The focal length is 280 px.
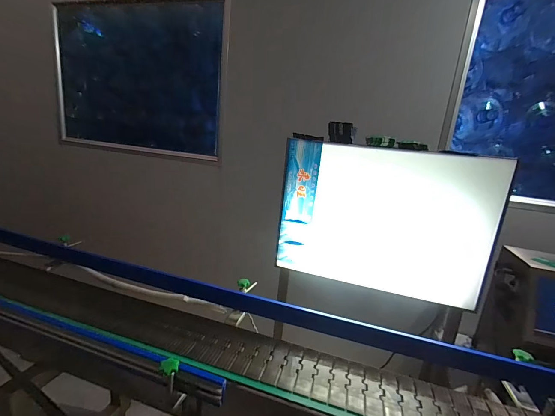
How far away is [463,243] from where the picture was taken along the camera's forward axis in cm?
91.5

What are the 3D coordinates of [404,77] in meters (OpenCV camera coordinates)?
(0.554, -0.570, 1.230)

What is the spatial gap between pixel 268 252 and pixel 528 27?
160.6 centimetres

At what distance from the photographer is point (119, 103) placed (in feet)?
7.043

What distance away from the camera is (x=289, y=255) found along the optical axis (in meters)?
1.107

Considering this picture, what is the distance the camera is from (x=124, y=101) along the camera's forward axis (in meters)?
2.133

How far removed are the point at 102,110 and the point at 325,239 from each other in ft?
6.873

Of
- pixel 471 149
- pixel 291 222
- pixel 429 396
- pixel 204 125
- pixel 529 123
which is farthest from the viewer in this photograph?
pixel 204 125

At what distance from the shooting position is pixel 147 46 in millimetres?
1865

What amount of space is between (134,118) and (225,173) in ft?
3.562

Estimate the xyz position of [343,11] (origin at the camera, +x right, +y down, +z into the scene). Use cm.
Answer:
(28.5, -85.2, 122.4)

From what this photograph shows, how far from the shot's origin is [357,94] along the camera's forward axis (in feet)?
4.478

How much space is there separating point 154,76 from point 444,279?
2.087 meters

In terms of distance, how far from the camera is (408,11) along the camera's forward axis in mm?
1131

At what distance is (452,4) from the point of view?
1.034 m

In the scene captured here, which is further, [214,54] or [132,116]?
[132,116]

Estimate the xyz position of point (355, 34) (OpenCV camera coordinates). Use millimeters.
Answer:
(345, -770, 1253)

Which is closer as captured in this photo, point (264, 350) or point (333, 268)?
point (264, 350)

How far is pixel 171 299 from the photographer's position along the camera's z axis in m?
0.934

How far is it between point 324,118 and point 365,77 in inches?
10.29

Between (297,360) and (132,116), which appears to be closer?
(297,360)

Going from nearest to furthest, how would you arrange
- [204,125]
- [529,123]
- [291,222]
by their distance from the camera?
1. [291,222]
2. [529,123]
3. [204,125]

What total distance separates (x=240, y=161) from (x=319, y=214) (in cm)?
63.7
